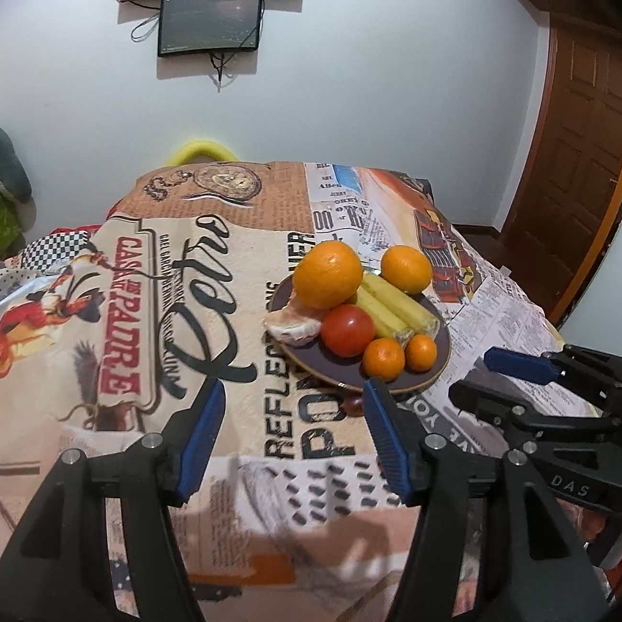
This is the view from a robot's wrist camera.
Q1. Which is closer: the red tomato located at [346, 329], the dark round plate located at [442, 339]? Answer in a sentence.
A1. Of the red tomato located at [346, 329] and the dark round plate located at [442, 339], the lower depth value goes to the red tomato.

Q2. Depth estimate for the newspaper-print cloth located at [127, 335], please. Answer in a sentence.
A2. The scene depth at the newspaper-print cloth located at [127, 335] is 25.1 centimeters.

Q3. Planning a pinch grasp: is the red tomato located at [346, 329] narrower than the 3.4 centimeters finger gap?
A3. No

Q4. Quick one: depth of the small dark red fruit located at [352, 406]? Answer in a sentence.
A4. The estimated depth of the small dark red fruit located at [352, 406] from the camera is 22.7 centimeters.

